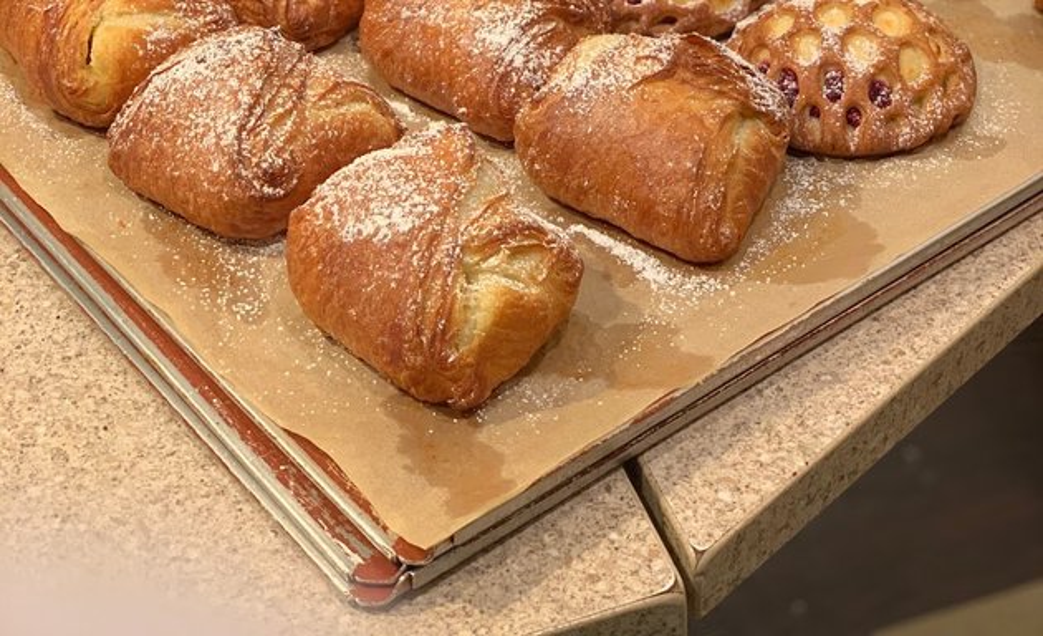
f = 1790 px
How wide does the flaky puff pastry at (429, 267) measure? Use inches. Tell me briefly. About 3.5 in across.
